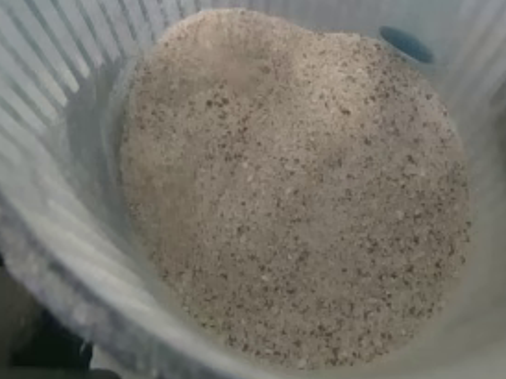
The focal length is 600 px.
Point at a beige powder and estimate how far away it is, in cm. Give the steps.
Location: (294, 169)
Opposite edges: (256, 355), (328, 34)
Apparent span = √((328 − 256)² + (355 − 34)²) = 329 px
True span ≈ 8.2 cm
Distance from the camera = focal length × true span / apparent span = 600 × 8.2 / 329 = 15.0 cm
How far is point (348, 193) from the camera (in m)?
0.15
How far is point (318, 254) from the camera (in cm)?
14.0
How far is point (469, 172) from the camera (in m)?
0.15
